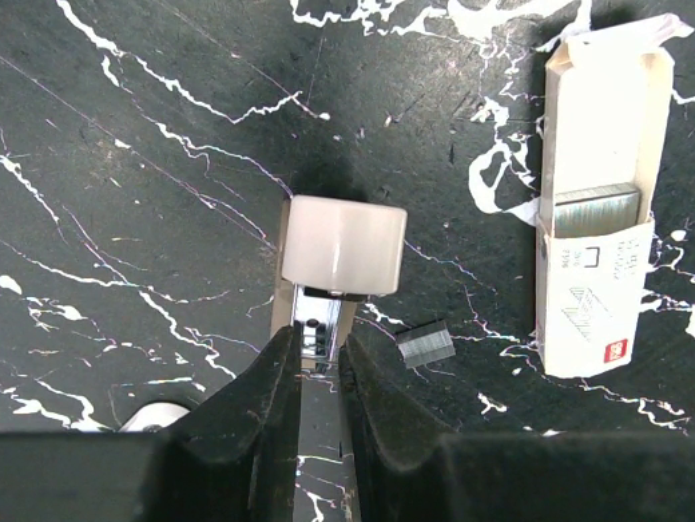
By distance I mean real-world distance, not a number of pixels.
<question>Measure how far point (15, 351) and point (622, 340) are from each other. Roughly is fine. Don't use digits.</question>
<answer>Two hundred thirteen millimetres</answer>
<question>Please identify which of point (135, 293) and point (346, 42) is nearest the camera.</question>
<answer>Point (346, 42)</answer>
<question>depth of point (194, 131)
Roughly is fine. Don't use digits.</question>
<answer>One hundred forty-eight millimetres</answer>
